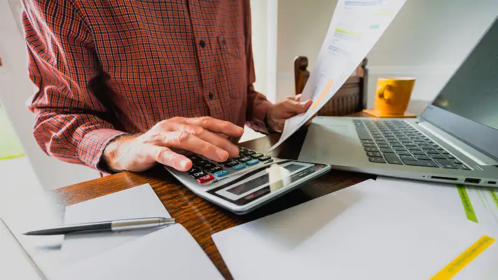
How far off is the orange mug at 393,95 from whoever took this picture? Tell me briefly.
The estimated depth of the orange mug at 393,95 from the camera is 0.631 m.
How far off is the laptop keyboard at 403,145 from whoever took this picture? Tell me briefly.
The estimated depth of the laptop keyboard at 403,145 from the camera is 0.349 m.
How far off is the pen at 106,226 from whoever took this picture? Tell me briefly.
The estimated depth of the pen at 106,226 from the camera is 0.223 m.
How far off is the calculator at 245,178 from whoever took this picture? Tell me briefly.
The estimated depth of the calculator at 245,178 from the camera is 0.263 m.
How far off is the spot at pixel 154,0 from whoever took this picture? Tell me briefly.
The estimated depth of the spot at pixel 154,0 from the camera is 0.434 m.
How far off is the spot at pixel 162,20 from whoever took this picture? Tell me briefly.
The estimated depth of the spot at pixel 162,20 from the camera is 0.445 m.
